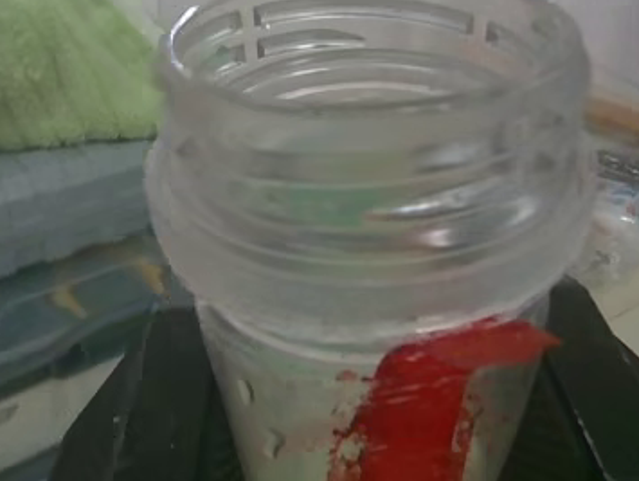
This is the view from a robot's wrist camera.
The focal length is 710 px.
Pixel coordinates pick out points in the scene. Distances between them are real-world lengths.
distance from the point at (218, 402) to the point at (94, 316) is roughly 234 millimetres
The depth of the point at (621, 366) is 67 millimetres.
Of the point at (218, 402) and the point at (13, 117), the camera is closer to the point at (218, 402).
The point at (85, 251) is at a depth of 318 millimetres.
The segment joining the point at (63, 175) and the point at (85, 251) has a length of 39 millimetres.
